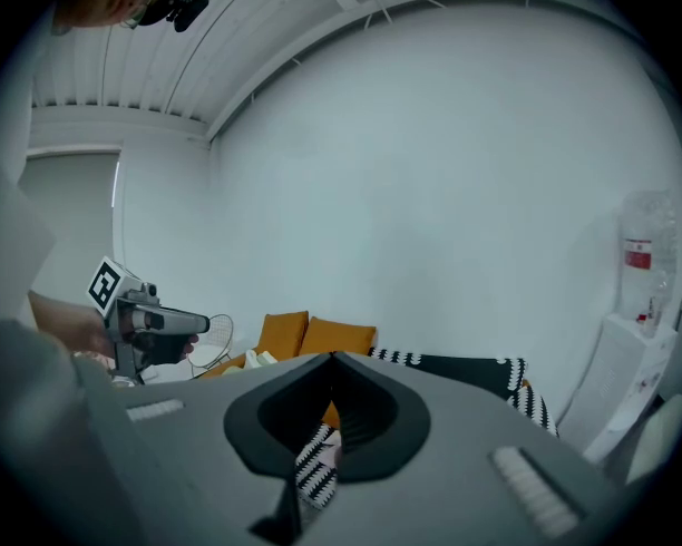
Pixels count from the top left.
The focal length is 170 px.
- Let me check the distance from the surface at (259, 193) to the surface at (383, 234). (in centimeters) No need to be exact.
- 111 cm
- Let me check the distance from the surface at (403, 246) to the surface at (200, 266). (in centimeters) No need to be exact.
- 205 cm
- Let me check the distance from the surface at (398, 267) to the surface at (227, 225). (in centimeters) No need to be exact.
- 171 cm
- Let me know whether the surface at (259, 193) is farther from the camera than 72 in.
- no
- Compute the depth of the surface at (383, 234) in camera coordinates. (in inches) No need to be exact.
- 34 in
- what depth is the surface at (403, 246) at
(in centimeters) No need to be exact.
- 82 cm
